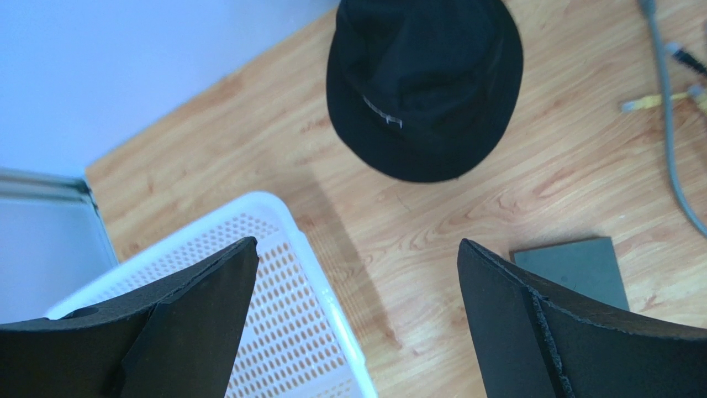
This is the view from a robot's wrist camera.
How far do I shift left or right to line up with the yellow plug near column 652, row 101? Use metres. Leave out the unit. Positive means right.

0.322

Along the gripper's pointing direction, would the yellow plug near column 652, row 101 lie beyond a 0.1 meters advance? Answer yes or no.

yes

